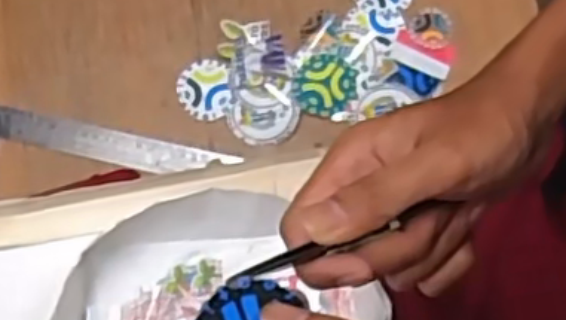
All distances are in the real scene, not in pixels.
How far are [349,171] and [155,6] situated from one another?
1.579 feet

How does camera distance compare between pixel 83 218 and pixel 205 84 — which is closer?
pixel 83 218

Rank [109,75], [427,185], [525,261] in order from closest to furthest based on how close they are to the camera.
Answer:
[427,185]
[525,261]
[109,75]

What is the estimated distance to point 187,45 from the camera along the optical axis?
2.628ft

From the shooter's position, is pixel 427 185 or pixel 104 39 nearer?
pixel 427 185

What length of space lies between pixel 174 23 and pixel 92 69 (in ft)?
0.277

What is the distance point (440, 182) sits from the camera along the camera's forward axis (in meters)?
0.357

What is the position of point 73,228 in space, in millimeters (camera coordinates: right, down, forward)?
(-137, 44, 592)

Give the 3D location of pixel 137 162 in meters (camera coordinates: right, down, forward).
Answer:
(-0.126, 0.002, 0.775)

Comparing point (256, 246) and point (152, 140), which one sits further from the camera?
point (152, 140)

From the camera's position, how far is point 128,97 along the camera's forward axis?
79.3cm

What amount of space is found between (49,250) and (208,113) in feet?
0.757

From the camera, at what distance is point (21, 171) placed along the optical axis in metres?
0.786

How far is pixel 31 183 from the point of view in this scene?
0.780m

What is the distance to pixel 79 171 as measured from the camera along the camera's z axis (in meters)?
0.781

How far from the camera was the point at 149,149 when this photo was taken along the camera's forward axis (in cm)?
77.7

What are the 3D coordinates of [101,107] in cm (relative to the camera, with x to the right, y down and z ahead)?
(-16.0, -4.6, 79.0)

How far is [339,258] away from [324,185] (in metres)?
0.034

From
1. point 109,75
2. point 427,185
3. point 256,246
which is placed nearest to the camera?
point 427,185

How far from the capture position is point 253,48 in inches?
30.75

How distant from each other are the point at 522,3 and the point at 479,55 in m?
0.070

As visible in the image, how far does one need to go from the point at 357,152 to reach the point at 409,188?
0.111ft

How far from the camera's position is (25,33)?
0.817 meters
